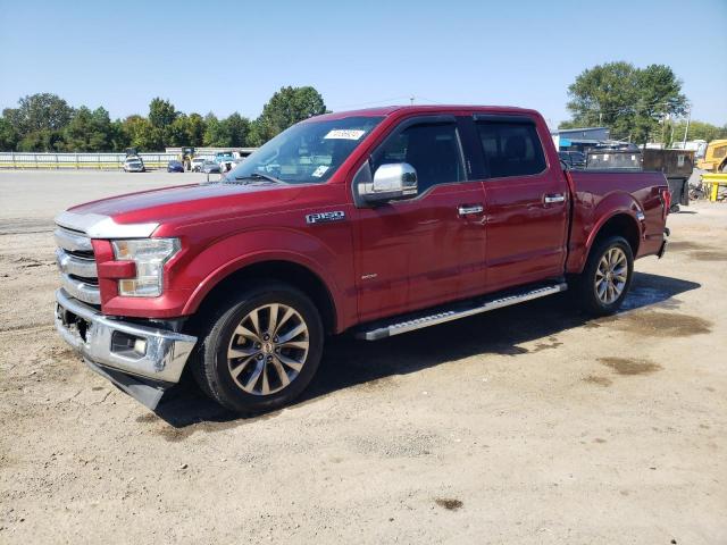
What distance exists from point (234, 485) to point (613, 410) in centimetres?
251

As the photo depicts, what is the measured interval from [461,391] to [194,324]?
6.30 feet

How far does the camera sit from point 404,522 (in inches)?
108

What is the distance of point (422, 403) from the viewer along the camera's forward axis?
4047 millimetres

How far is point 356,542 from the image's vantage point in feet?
8.57

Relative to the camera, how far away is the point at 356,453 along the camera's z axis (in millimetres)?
3393

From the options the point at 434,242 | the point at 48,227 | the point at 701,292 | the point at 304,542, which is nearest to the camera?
the point at 304,542

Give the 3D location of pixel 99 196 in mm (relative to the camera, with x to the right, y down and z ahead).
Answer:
(-9284, -2655, 20781)

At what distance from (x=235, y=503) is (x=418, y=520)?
902 mm

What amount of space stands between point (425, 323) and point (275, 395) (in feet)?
4.03

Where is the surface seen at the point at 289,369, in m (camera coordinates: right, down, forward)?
(-0.50, 0.65, 3.99)

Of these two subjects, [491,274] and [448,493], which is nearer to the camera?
[448,493]

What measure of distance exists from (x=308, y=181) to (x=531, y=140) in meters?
2.38

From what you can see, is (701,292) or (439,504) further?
(701,292)

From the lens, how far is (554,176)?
5457 mm

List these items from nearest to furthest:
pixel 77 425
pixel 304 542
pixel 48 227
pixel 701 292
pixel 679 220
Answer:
pixel 304 542
pixel 77 425
pixel 701 292
pixel 48 227
pixel 679 220

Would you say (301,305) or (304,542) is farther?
(301,305)

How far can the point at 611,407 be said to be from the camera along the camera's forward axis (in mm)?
4004

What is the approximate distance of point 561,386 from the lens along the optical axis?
14.3 ft

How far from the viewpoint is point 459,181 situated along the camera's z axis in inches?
186

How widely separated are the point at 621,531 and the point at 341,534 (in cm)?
126

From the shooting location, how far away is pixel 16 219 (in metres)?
13.6

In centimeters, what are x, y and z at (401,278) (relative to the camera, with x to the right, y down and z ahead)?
(28, 5, 438)
